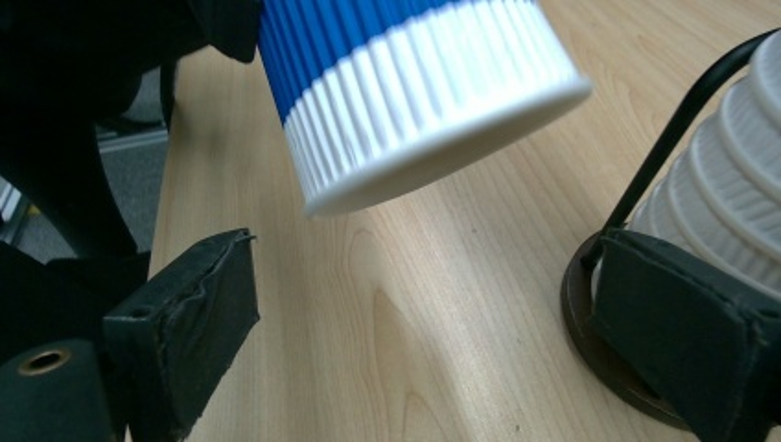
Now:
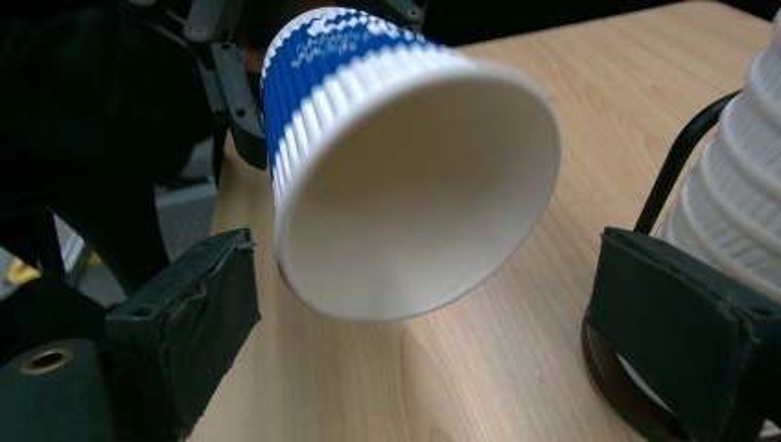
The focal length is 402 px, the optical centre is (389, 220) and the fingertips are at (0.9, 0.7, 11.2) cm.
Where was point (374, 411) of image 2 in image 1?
[346, 374]
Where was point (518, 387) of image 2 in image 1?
[495, 348]
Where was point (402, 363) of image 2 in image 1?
[376, 324]
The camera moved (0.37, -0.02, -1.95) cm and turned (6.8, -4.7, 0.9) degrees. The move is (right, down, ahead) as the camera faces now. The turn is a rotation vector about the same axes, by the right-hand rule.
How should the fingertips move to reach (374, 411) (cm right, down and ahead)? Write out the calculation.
Same point in image 1: (346, 374)
Lens distortion: small
Corrected for the turn = (346, 374) rotated by (-6.8, 4.7, -0.9) degrees = (381, 431)
Parallax in y = 431 − 411 = 20 px
Pixels from centre = 431 − 220 = 211 px
Depth = (focal length × move down − pixels from centre × move ahead) / parallax = (402 × (-0.02) − 211 × (-1.95)) / 20 = (-8.04 − (-411.45)) / 20 = 403.41 / 20 = 20.2 cm
Right of the camera = (x − centre x) × depth / focal length = (374 − 389) × 20.2 / 402 = -0.8 cm
Down from the camera = (y − centre y) × depth / focal length = (411 − 220) × 20.2 / 402 = 9.6 cm
Offset = (right, down, depth) − fingertips = (-0.8, 9.6, 20.2) − (0.9, 0.7, 11.2) = (-1.7, 8.9, 9.0) cm
Between the fingers? no
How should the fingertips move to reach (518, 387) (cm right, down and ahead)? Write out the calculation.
Same point in image 1: (495, 348)
Lens distortion: small
Corrected for the turn = (495, 348) rotated by (-6.8, 4.7, -0.9) degrees = (540, 405)
Parallax in x = 540 − 518 = 22 px
Pixels from centre = 540 − 389 = 151 px
Depth = (focal length × move right − pixels from centre × move ahead) / parallax = (402 × 0.37 − 151 × (-1.95)) / 22 = (148.74 − (-294.45)) / 22 = 443.19 / 22 = 20.1 cm
Right of the camera = (x − centre x) × depth / focal length = (518 − 389) × 20.1 / 402 = 6.5 cm
Down from the camera = (y − centre y) × depth / focal length = (387 − 220) × 20.1 / 402 = 8.4 cm
Offset = (right, down, depth) − fingertips = (6.5, 8.4, 20.1) − (0.9, 0.7, 11.2) = (5.6, 7.7, 8.9) cm
Between the fingers? no
